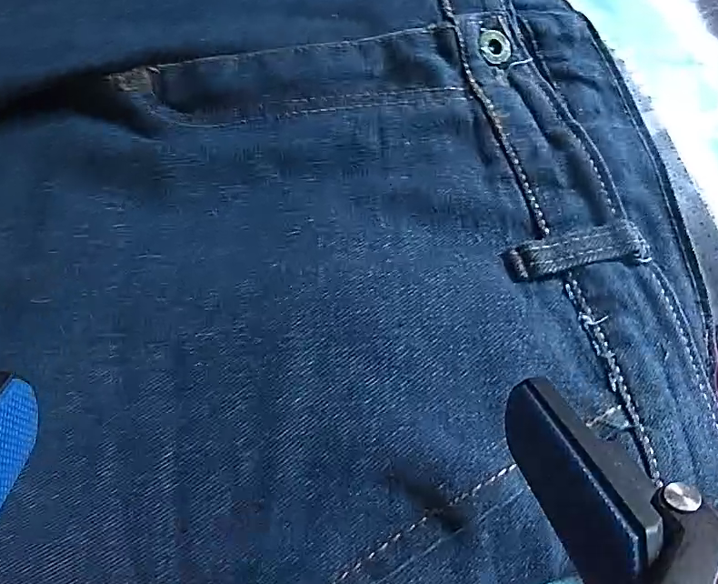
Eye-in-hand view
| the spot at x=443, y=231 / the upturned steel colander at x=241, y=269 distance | not in this picture |
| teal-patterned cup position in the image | no teal-patterned cup in this image |
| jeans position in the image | x=185, y=249 |
